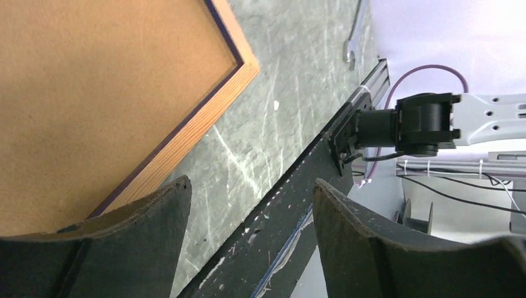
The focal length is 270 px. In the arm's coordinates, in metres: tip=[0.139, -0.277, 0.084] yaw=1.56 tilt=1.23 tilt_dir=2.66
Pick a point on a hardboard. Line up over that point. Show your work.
Hardboard: at (128, 71)
Spot straight below the gripper: (180, 180)
Error right in the image ≈ -0.045 m
Error up in the image ≈ 0.064 m
Image right, in the arm's axes = (cos(yaw), sin(yaw)) = (cos(1.56), sin(1.56)) = (0.011, 1.000)
Image up, in the arm's axes = (-sin(yaw), cos(yaw)) = (-1.000, 0.011)
Move = error right × image right + error up × image up = -0.045 × (0.011, 1.000) + 0.064 × (-1.000, 0.011) = (-0.064, -0.044) m
Target = tip + move = (0.139, -0.277) + (-0.064, -0.044) = (0.075, -0.321) m
Distance to move = √((-0.064)² + (-0.044)²) = 0.078 m
Lined up before moving (within 0.02 m)? 0.078 ≥ 0.02, so no
